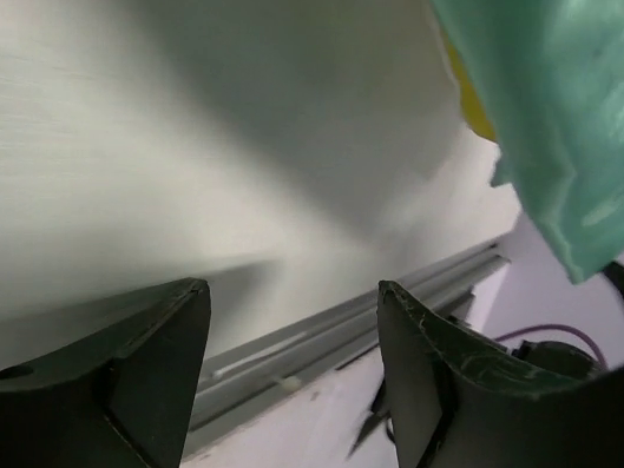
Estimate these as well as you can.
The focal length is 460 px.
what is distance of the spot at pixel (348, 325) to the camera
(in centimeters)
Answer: 27.2 centimetres.
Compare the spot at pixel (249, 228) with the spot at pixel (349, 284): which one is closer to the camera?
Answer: The spot at pixel (249, 228).
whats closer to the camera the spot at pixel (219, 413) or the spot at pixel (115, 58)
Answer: The spot at pixel (115, 58).
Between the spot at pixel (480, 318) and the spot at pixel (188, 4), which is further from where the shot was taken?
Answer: The spot at pixel (480, 318).
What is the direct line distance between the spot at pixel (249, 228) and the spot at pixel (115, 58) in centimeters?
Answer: 7.3 centimetres.
